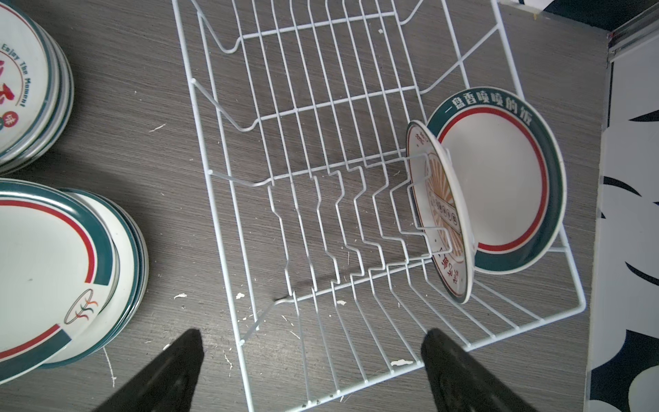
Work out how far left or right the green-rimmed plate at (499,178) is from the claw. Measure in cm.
Right 17.2 centimeters
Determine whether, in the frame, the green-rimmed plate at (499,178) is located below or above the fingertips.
Above
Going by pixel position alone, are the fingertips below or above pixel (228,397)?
Above
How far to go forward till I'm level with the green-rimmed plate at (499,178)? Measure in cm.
14.7 centimeters
